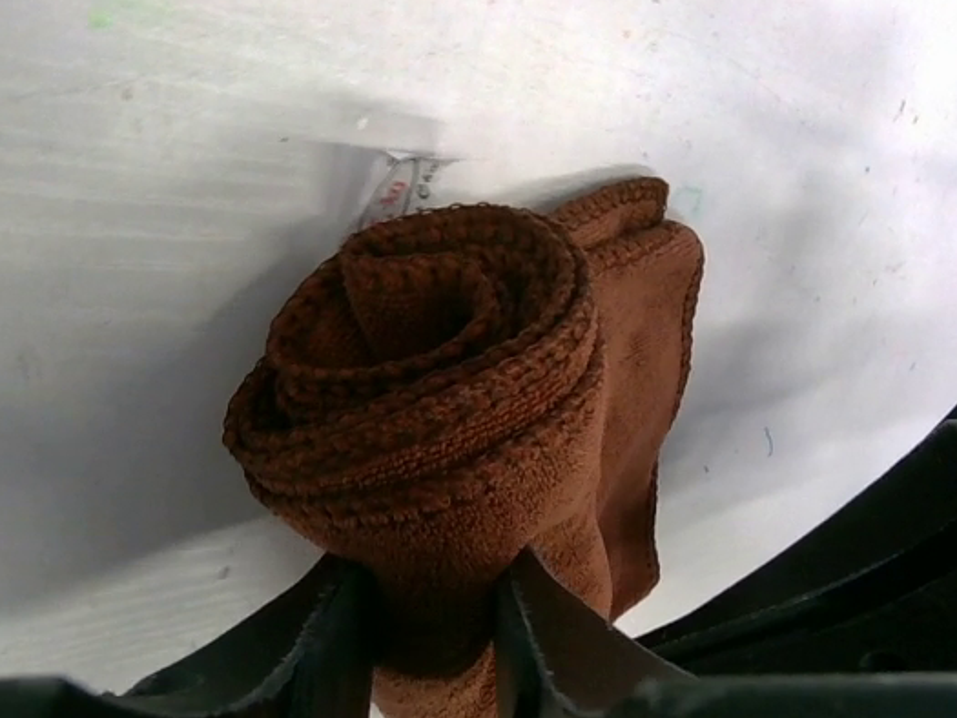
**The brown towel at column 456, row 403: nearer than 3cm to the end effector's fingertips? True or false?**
False

